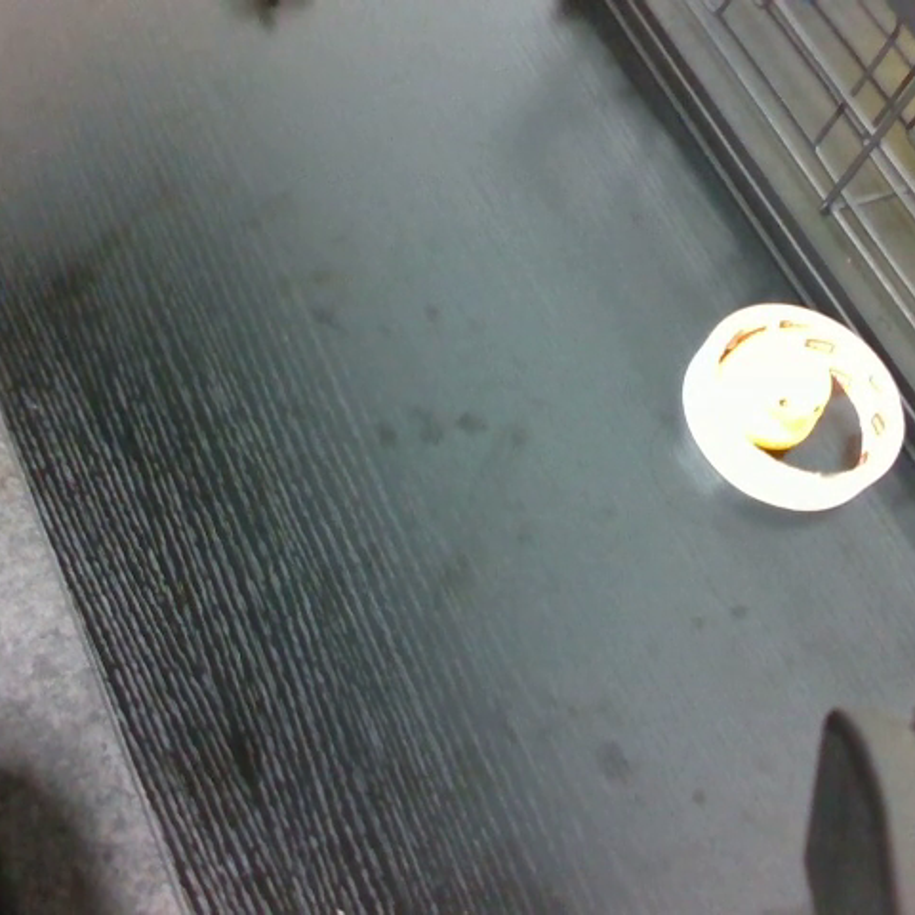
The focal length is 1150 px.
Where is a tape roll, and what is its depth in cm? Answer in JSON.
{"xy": [811, 338], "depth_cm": 52.0}
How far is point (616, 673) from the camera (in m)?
0.436
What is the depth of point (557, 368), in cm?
49.2
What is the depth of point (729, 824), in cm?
42.0
